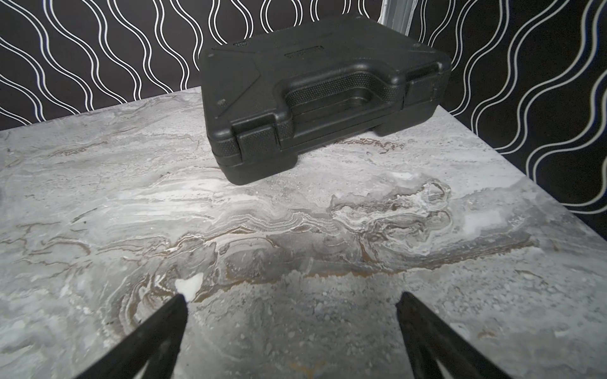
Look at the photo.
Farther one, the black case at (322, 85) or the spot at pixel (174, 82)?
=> The spot at pixel (174, 82).
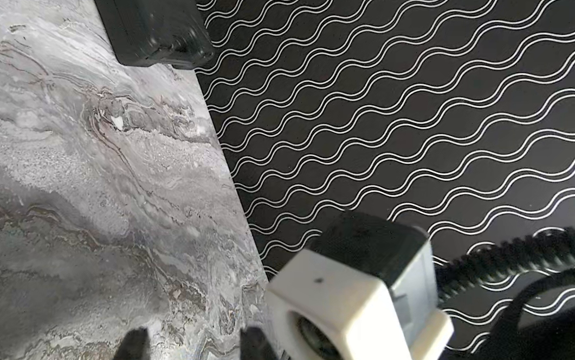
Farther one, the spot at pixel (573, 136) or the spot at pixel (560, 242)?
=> The spot at pixel (573, 136).
